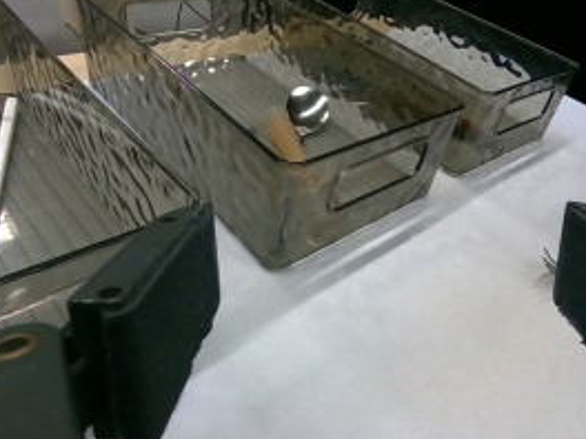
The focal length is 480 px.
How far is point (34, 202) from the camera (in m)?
0.28
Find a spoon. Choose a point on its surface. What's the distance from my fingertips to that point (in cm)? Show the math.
Where the fingertips would meet: pixel (391, 229), depth ≈ 11.4 cm
Spoon: pixel (307, 105), depth ≈ 37.7 cm
Ahead = object depth - fingertip depth = 37.7 - 11.4 = 26.3 cm
Right of the fingertips ≈ -4.3 cm
Down from the fingertips ≈ -8.0 cm
Distance = √(ahead² + right² + down²) = √(26.3² + (-4.3)² + (-8.0)²) = 27.8 cm
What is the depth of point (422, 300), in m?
0.28
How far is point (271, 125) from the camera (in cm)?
36.6
